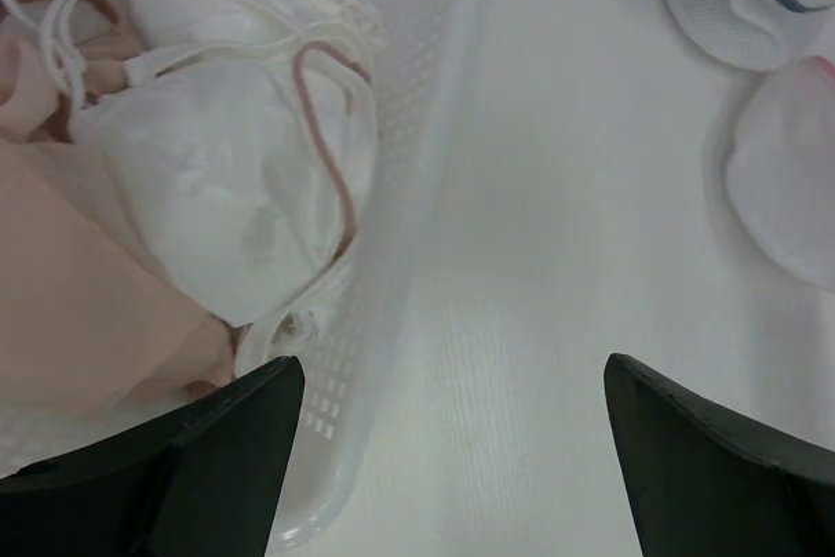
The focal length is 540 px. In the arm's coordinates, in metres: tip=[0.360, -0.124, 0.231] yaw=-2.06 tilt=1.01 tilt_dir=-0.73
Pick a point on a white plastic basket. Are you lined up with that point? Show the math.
White plastic basket: pixel (430, 6)
Where the gripper would land, going straight down: (371, 361)
Offset right in the picture ≈ 0.033 m
Offset up in the picture ≈ 0.191 m
Picture right, in the arm's axes = (cos(yaw), sin(yaw)) = (cos(-2.06), sin(-2.06)) = (-0.470, -0.883)
Picture up, in the arm's axes = (-sin(yaw), cos(yaw)) = (0.883, -0.470)
Move = offset right × picture right + offset up × picture up = 0.033 × (-0.470, -0.883) + 0.191 × (0.883, -0.470) = (0.153, -0.119) m
Goal = tip + move = (0.360, -0.124) + (0.153, -0.119) = (0.513, -0.243) m
Distance to move = √(0.153² + (-0.119)²) = 0.194 m
Lined up (within 0.02 m)? 0.194 ≥ 0.02, so no
